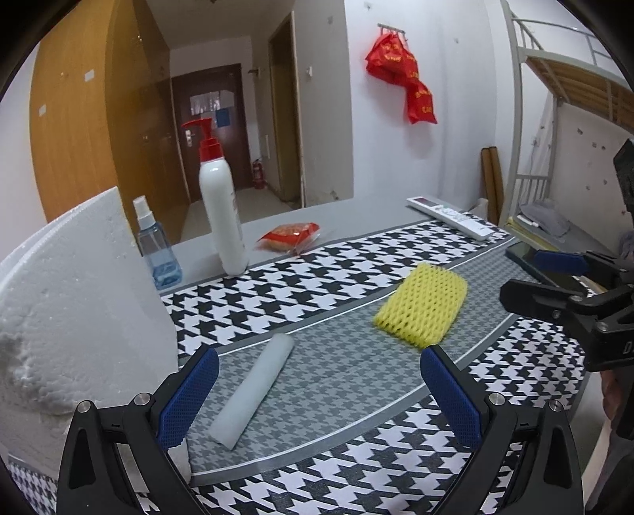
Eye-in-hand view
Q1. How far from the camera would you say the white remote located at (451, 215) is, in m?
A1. 0.385

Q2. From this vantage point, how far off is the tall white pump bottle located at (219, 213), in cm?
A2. 25.3

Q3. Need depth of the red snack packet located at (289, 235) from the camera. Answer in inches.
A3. 13.2

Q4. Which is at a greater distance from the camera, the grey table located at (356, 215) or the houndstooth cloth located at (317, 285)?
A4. grey table

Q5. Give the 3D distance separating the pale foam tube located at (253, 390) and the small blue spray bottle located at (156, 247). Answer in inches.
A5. 9.0

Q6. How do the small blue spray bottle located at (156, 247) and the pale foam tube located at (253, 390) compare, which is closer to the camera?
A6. pale foam tube

